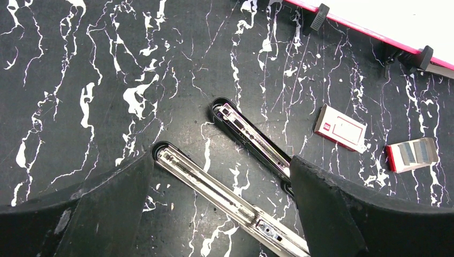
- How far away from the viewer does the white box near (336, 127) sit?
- Estimated at 0.31 m.
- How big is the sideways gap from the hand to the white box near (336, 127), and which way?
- 0.16 m to the right or so.
